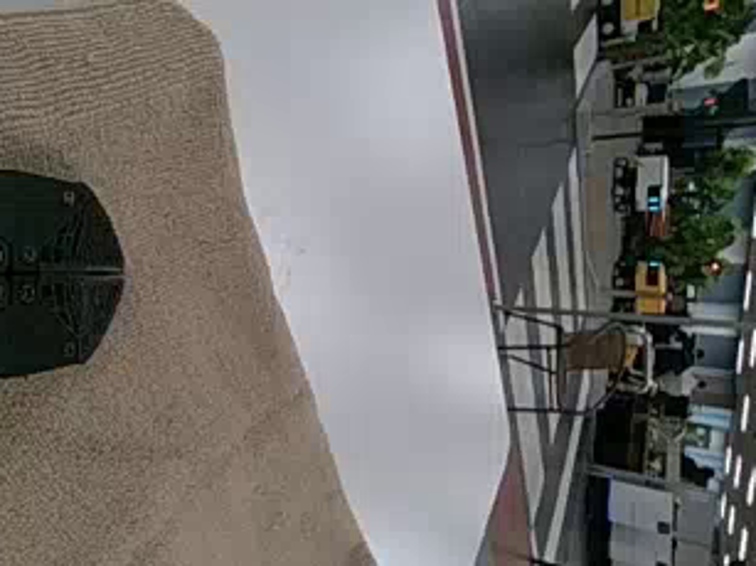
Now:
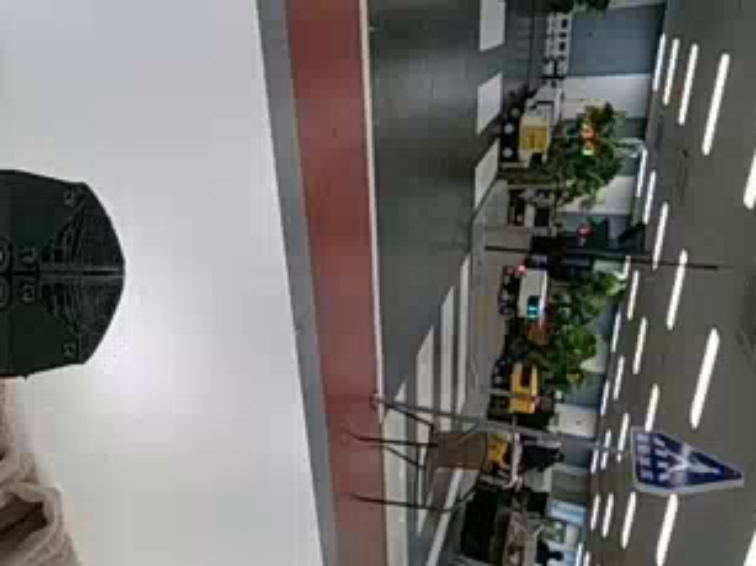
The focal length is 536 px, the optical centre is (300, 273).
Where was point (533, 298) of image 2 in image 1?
[653, 189]
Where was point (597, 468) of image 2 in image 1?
[743, 367]
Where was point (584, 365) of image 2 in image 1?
[721, 255]
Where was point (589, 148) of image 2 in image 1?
[712, 1]
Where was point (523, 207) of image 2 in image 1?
[632, 88]
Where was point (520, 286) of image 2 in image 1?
[637, 177]
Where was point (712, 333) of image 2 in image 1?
out of view
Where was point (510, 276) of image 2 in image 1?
[624, 169]
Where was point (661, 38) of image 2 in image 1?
out of view
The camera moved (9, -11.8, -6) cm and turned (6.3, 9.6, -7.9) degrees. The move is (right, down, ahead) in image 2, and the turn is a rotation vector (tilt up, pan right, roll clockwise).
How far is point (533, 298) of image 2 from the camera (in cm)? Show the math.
In image 1: (653, 189)
Lens distortion: small
With the camera's turn undone = (653, 189) rotated by (-6.3, -9.6, 7.9) degrees = (538, 292)
Disparity in y = 292 - 298 = -6 px, too small to triangulate
Estimated depth ~ 901.9 cm
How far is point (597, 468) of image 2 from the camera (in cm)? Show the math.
In image 1: (743, 367)
Lens distortion: small
With the camera's turn undone = (743, 367) rotated by (-6.3, -9.6, 7.9) degrees = (601, 465)
Disparity in x = 601 - 597 = 4 px, too small to triangulate
Estimated depth ~ 895.1 cm
